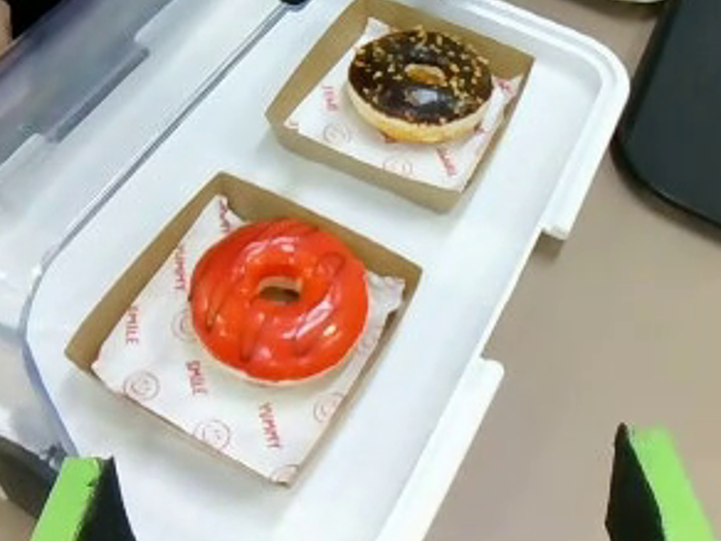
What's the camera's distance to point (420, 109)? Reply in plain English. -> It's about 55.2 centimeters away.
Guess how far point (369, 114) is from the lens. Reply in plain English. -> Somewhere near 55.1 centimeters.
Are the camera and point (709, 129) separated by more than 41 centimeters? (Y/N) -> Y
